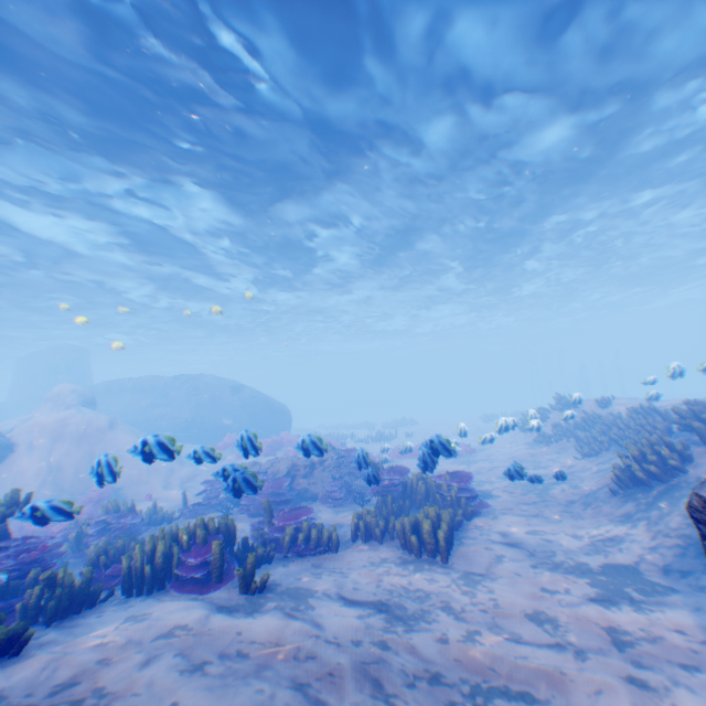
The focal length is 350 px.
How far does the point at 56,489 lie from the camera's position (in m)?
13.6

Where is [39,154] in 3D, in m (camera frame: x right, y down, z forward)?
(-11.00, -6.94, 12.37)

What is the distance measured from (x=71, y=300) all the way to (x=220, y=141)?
2237 cm

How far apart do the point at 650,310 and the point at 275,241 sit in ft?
202

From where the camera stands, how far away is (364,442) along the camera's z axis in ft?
82.1

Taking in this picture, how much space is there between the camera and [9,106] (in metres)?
10.4

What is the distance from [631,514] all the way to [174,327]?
1563 inches

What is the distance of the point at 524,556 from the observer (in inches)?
262

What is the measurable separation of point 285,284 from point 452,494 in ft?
73.0

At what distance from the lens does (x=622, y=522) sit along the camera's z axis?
24.2 feet

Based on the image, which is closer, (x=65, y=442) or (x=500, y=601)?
(x=500, y=601)

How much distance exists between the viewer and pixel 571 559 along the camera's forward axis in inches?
251

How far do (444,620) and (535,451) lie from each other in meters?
12.6

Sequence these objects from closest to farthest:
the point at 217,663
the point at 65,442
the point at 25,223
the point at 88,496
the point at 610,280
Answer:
the point at 217,663 → the point at 88,496 → the point at 65,442 → the point at 25,223 → the point at 610,280

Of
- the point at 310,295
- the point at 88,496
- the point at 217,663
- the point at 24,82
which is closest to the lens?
the point at 217,663

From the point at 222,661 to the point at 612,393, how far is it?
80.2m

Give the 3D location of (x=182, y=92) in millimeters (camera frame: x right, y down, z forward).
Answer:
(-5062, -7749, 10484)

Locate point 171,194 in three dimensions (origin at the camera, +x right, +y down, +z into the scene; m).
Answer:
(-7.85, -6.85, 15.27)

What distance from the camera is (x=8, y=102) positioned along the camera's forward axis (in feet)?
33.7

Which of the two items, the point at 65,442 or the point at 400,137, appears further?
the point at 65,442

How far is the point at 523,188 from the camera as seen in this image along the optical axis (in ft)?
56.9

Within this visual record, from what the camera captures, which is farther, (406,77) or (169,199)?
(169,199)

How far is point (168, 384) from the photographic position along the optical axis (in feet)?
93.2
